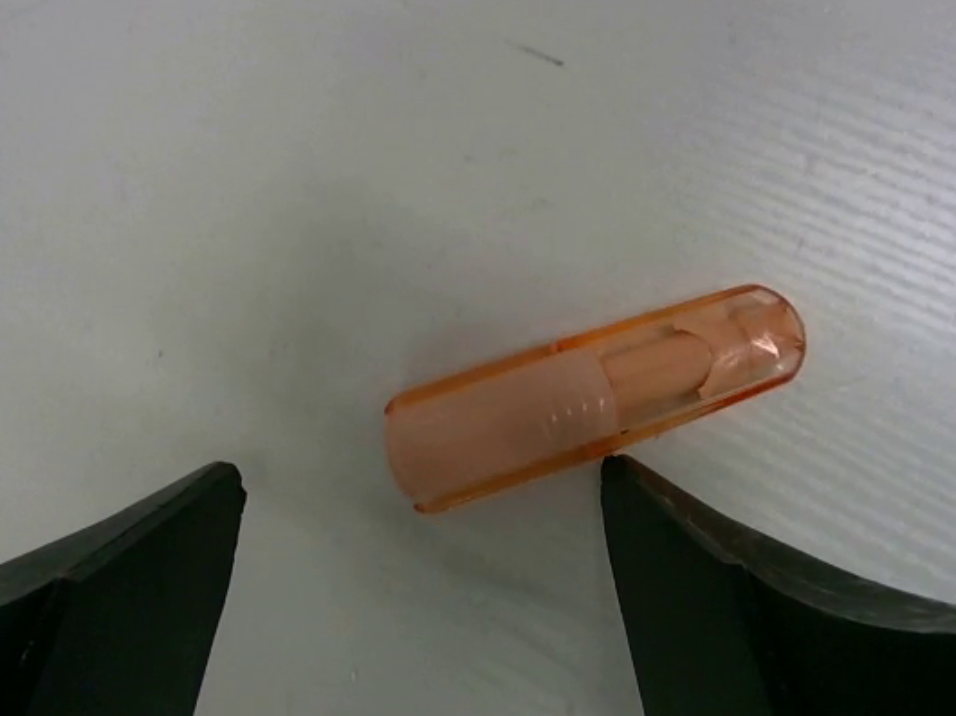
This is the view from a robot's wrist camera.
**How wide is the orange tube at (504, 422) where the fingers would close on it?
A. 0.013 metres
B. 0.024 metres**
B. 0.024 metres

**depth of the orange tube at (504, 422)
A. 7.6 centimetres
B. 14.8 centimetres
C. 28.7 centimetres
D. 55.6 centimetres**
B. 14.8 centimetres

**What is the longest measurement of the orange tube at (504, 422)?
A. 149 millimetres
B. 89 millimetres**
B. 89 millimetres

